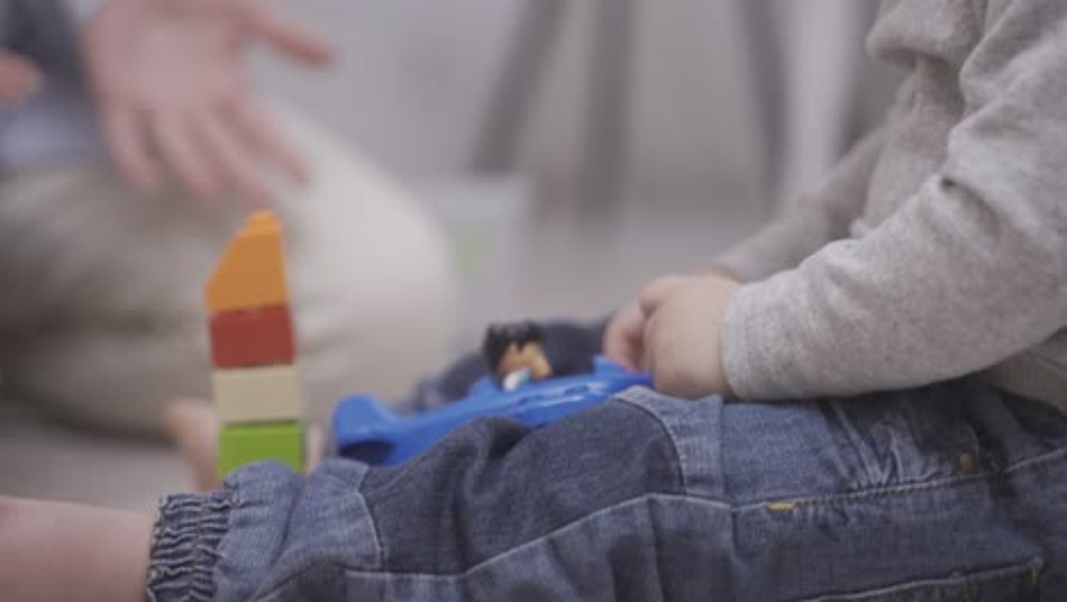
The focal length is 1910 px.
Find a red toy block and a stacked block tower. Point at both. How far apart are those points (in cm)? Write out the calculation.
Red toy block: pixel (251, 338), depth ≈ 73.9 cm
Stacked block tower: pixel (254, 350), depth ≈ 74.2 cm
Offset across the image ≈ 0.4 cm
Depth offset = 74.2 − 73.9 = 0.3 cm
Straight-line distance = √(offset across the image² + depth offset²) = √(0.4² + 0.3²) = 0.5 cm
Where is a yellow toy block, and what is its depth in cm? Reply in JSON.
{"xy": [249, 270], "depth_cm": 72.7}
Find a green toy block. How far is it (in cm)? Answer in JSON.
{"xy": [261, 445], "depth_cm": 75.7}
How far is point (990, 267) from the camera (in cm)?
62.5
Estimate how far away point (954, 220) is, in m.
0.633
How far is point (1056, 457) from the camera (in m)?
0.662
